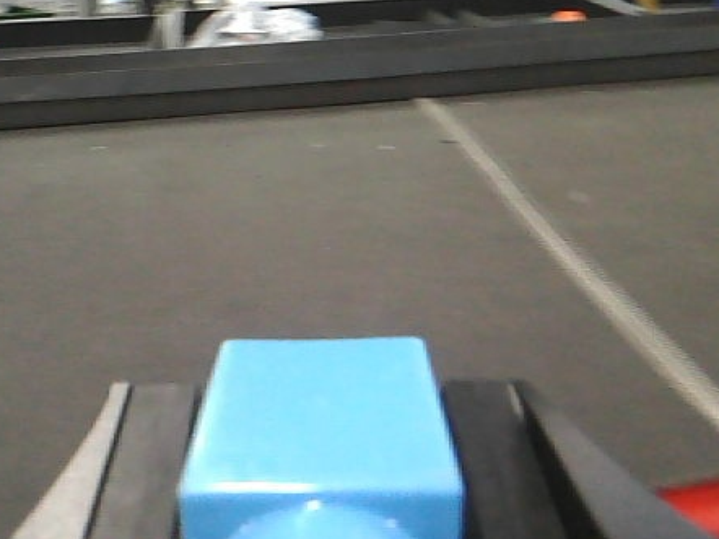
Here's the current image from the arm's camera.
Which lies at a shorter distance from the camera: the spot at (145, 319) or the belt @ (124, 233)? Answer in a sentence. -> The spot at (145, 319) is the nearer one.
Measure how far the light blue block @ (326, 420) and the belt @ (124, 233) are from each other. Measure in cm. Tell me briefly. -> 80.7 cm or so.
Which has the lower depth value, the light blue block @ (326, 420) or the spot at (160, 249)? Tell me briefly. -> Going with the light blue block @ (326, 420).
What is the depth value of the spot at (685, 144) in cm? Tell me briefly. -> 105.9 cm from the camera.
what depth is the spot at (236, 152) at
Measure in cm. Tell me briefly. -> Depth: 107.0 cm.
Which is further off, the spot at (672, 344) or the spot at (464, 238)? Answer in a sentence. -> My answer is the spot at (464, 238).
